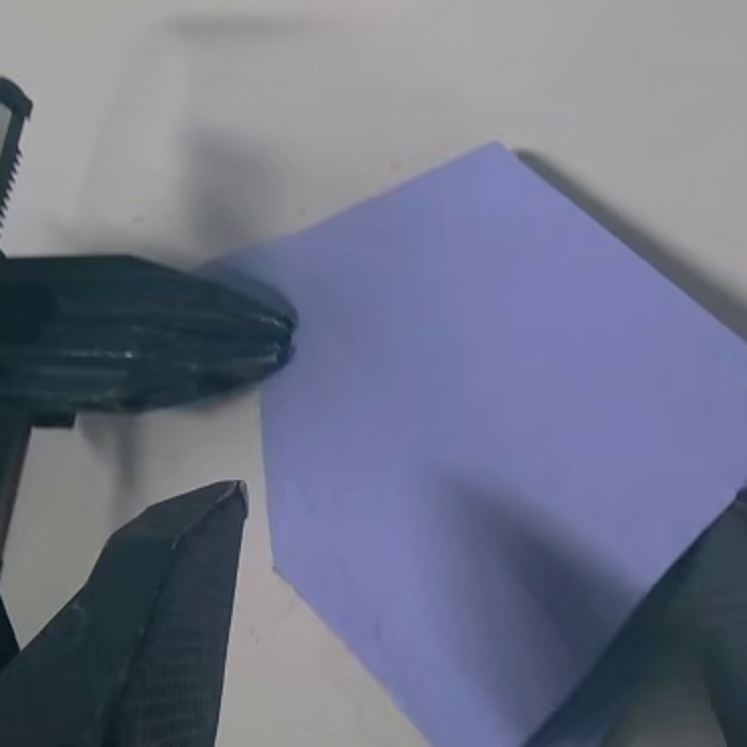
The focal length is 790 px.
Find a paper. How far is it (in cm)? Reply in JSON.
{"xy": [513, 422], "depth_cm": 12.1}
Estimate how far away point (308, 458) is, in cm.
16.5
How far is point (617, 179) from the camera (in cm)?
12.5
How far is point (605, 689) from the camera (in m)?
0.103
